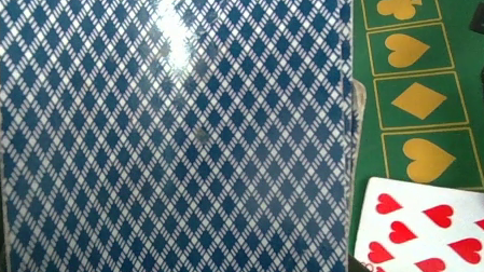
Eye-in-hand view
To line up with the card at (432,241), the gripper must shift right.
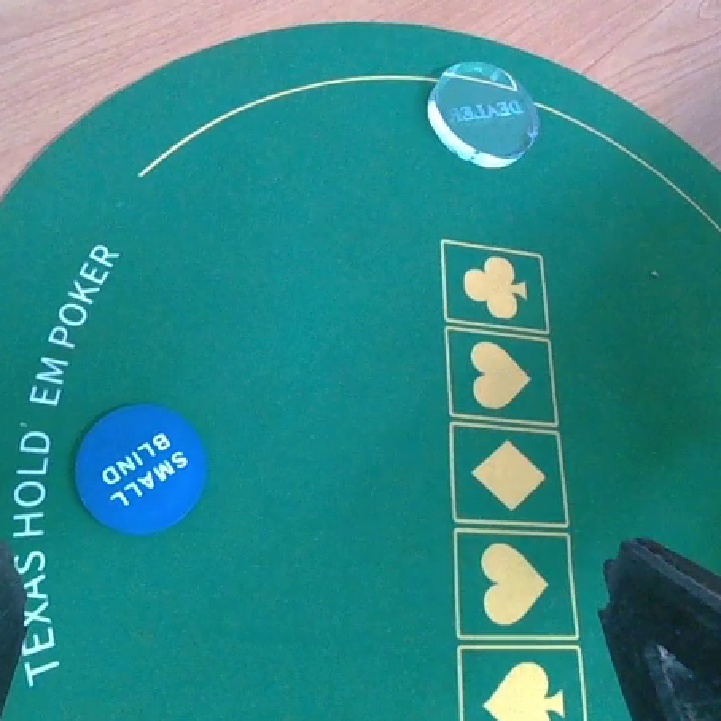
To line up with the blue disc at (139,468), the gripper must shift left.
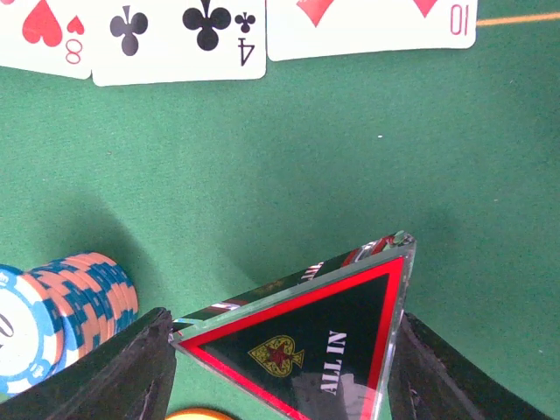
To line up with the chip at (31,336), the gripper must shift left.
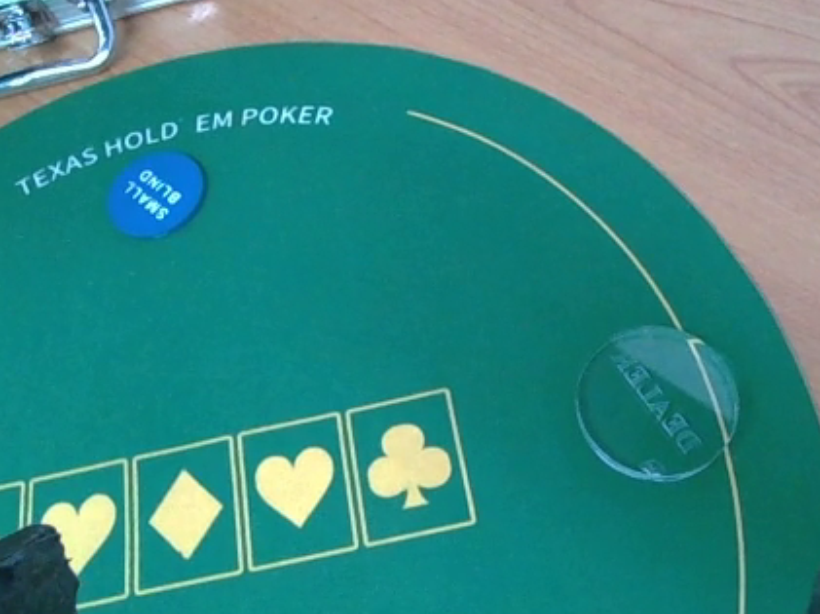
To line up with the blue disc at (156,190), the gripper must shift left.
